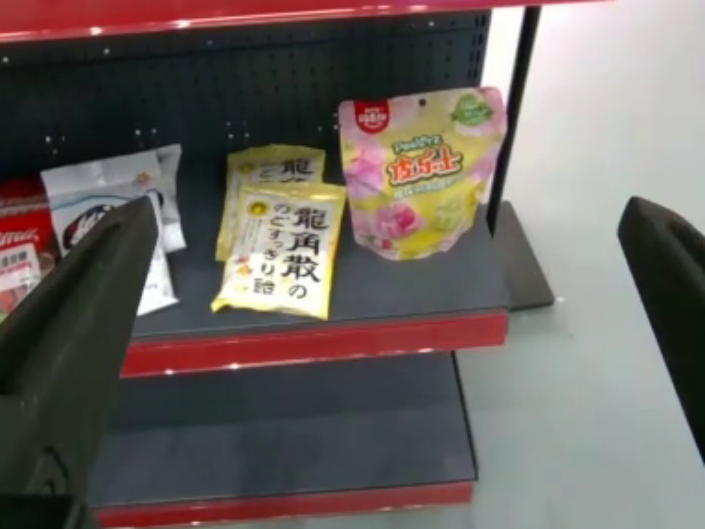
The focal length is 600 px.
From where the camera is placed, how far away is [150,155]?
76.4 cm

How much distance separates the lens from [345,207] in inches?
30.49

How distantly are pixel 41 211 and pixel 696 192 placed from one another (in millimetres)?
1355

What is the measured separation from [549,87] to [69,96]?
121.8 cm

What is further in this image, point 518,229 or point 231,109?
point 518,229

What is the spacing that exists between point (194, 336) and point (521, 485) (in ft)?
2.11

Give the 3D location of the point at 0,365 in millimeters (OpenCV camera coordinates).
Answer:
(-48, 14, 83)

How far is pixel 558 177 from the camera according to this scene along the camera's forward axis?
142.8 centimetres

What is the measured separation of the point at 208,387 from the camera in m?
1.06

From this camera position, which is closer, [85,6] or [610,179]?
[85,6]

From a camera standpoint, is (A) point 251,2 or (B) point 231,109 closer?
(A) point 251,2

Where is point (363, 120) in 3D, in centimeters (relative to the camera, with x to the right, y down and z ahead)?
(1.2, -14.2, 60.1)

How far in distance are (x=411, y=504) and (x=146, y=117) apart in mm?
719

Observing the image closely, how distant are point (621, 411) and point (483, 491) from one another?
0.972 ft

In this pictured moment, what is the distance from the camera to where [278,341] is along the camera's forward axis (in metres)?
0.68

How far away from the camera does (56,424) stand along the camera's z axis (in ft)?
0.28

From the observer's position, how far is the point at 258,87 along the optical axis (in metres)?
0.78

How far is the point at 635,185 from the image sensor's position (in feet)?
4.65

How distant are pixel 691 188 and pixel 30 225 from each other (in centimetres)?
136.5

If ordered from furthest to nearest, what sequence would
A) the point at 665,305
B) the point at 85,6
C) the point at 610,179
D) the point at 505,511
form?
the point at 610,179, the point at 505,511, the point at 85,6, the point at 665,305

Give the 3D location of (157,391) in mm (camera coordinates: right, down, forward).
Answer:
(-336, 221, 1054)

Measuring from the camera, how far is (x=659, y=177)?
1427 millimetres

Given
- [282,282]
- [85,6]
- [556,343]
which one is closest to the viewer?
[85,6]
